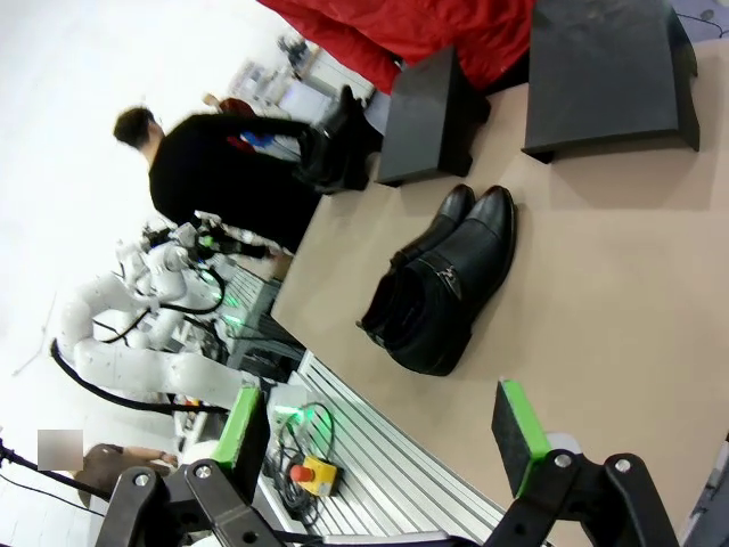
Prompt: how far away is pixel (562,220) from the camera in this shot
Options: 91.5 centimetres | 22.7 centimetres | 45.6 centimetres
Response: 45.6 centimetres

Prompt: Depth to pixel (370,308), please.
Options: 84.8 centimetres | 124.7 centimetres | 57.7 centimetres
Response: 57.7 centimetres

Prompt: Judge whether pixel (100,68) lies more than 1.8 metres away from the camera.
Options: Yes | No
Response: Yes

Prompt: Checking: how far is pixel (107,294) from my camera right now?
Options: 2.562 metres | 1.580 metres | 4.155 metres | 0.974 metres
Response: 0.974 metres

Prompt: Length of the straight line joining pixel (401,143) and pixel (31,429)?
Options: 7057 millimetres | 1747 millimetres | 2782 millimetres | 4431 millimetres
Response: 4431 millimetres

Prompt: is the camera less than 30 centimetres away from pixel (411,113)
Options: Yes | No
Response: No

